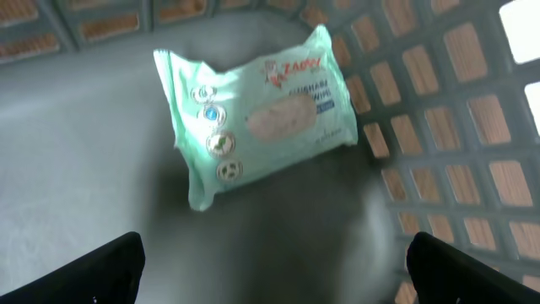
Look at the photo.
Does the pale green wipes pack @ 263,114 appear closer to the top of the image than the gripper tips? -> Yes.
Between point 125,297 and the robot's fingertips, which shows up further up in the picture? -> The robot's fingertips are further up in the picture.
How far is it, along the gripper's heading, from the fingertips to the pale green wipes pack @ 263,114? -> 2.8 in ahead.
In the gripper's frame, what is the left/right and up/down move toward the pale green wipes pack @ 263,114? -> Shift 0.1 in left and 1.0 in up.
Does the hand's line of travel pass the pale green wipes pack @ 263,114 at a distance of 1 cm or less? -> No
